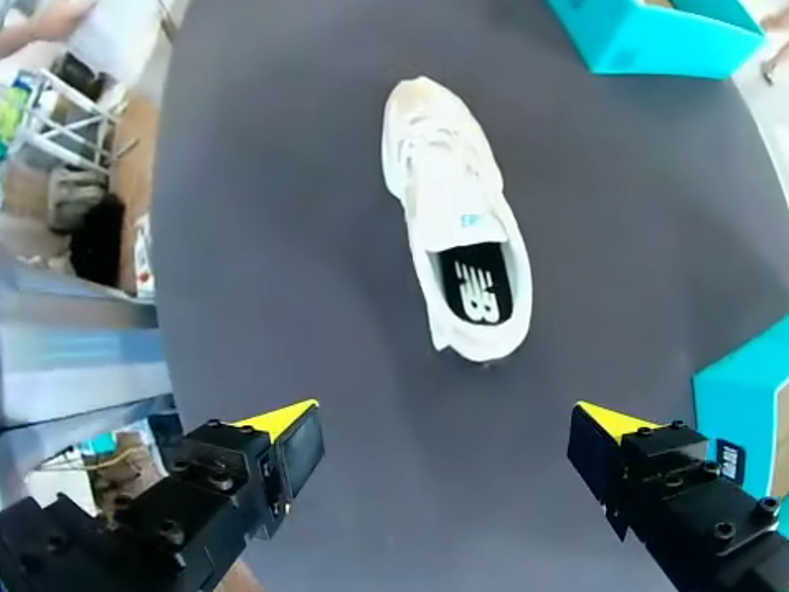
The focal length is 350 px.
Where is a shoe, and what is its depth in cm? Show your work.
Location: (441, 169)
Edge pixels: (409, 232), (507, 203)
Size in pixels = sqrt((507 - 409)^2 + (232 - 203)^2) = 102 px
Actual size ≈ 8.0 cm
Depth = focal length * actual size / size in pixels = 350 * 8.0 / 102 = 27.5 cm
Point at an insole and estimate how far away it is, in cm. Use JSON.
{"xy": [477, 287], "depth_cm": 30.9}
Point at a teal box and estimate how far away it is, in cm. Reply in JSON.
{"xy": [639, 25], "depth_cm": 26.9}
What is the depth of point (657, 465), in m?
0.063
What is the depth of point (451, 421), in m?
0.337
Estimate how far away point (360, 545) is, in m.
0.319
